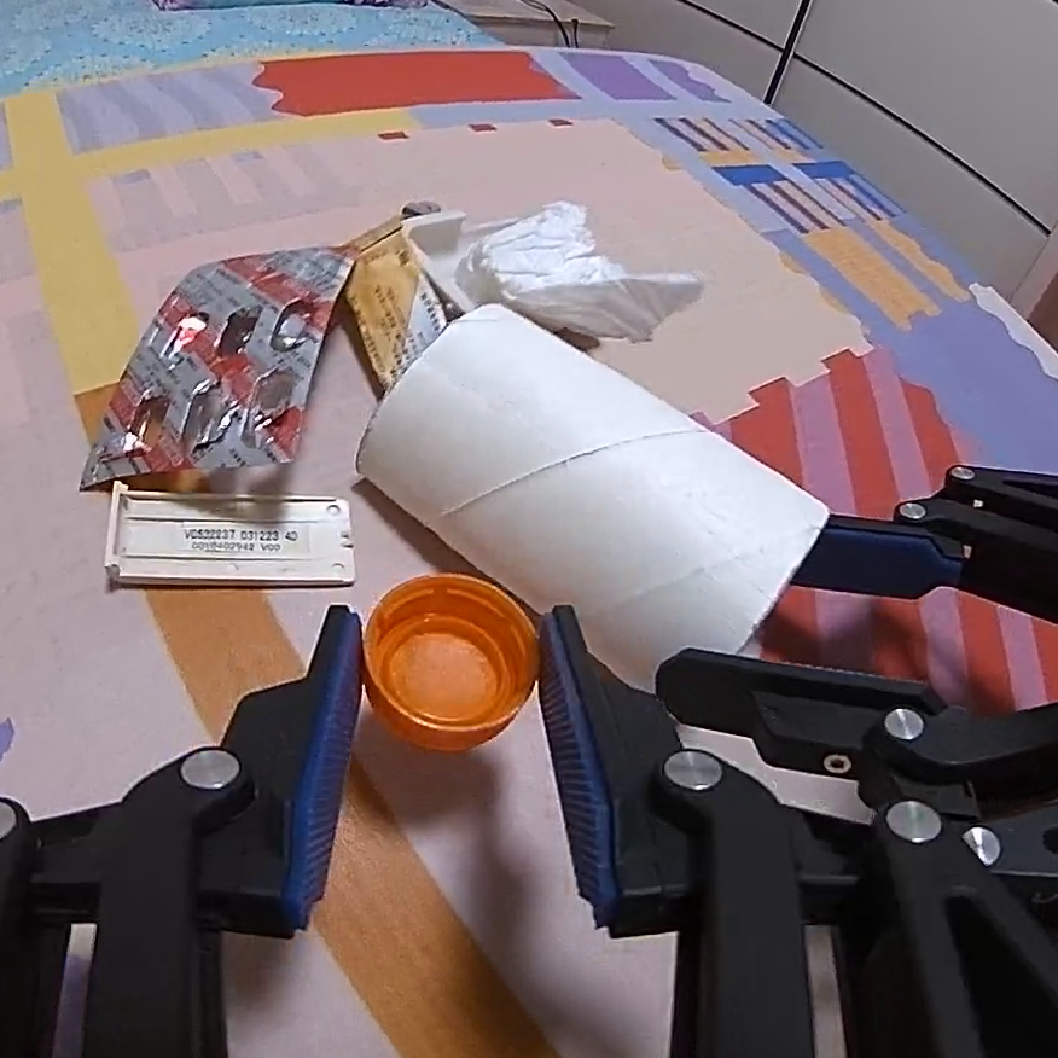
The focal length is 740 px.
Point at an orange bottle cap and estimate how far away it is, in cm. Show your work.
Position in the image: (449, 676)
Endpoints: (451, 574), (451, 753)
Apparent size = 753 - 574 = 179 px
True size ~ 3.0 cm
Depth = focal length * true size / apparent size = 740 * 3.0 / 179 = 12.4 cm
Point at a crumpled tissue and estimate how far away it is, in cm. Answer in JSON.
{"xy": [568, 267], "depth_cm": 20.6}
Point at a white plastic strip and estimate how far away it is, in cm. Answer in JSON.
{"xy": [236, 550], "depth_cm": 16.6}
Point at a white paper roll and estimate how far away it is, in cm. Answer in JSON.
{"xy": [598, 503], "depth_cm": 15.2}
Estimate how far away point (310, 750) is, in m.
0.08
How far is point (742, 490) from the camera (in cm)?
14.9
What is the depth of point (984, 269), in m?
1.36
